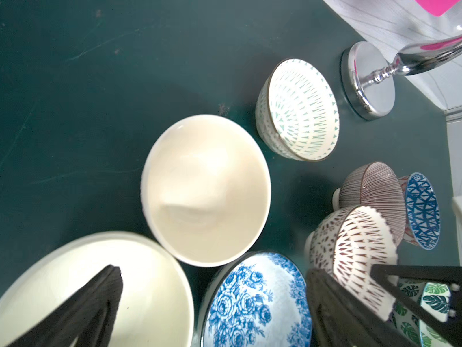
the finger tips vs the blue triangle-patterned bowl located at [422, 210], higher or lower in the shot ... lower
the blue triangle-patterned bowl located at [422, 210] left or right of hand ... right
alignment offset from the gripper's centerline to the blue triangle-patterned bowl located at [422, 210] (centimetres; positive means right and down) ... [36, 12]
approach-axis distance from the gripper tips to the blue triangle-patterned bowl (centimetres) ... 20
